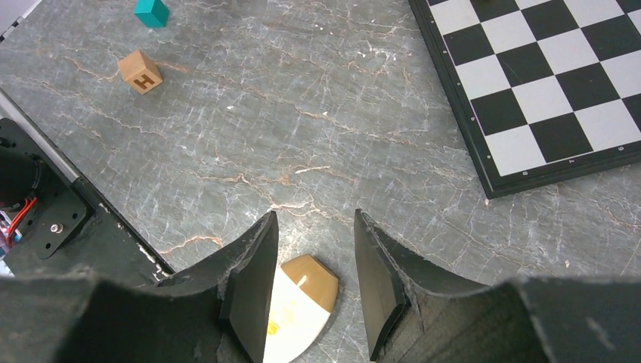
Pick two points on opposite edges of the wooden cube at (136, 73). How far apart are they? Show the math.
Actual span ≈ 3.6 cm
Edges: (126, 81), (153, 63)
Span in the image = sqrt((153 - 126)^2 + (81 - 63)^2) = 32 px
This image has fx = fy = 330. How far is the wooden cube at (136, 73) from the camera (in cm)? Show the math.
Depth = focal length * actual span / span in the image = 330 * 3.6 / 32 = 37.1 cm
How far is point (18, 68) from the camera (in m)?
0.438
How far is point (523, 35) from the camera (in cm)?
28.6
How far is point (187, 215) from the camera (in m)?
0.327
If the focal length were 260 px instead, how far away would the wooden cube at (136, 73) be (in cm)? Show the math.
Depth = focal length * actual span / span in the image = 260 * 3.6 / 32 = 29.2 cm
